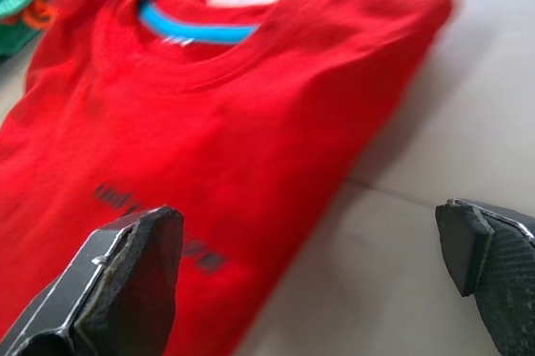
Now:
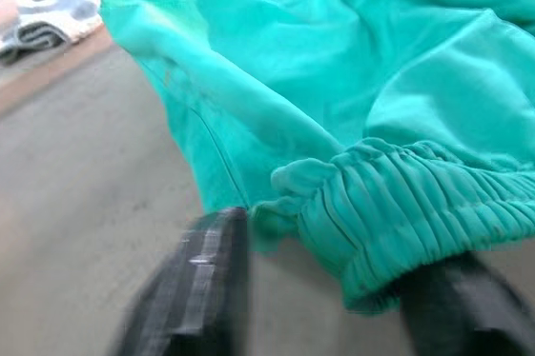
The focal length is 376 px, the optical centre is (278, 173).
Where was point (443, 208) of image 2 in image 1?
moved
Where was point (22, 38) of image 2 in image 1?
out of view
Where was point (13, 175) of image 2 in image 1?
out of view
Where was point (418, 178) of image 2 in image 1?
moved
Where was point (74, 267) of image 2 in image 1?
out of view
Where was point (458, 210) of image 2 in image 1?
moved
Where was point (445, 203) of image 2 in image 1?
moved
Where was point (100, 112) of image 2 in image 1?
out of view
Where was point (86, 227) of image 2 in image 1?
out of view
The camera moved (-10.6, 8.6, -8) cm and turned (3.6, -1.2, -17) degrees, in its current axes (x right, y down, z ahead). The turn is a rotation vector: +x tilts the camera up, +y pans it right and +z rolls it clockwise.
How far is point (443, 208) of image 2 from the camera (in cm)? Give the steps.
Same point in image 1: it moved, so can't triangulate
Depth ≈ 6.8 cm
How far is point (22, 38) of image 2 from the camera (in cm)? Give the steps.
Same point in image 1: out of view, so can't triangulate
Depth ≈ 37.7 cm
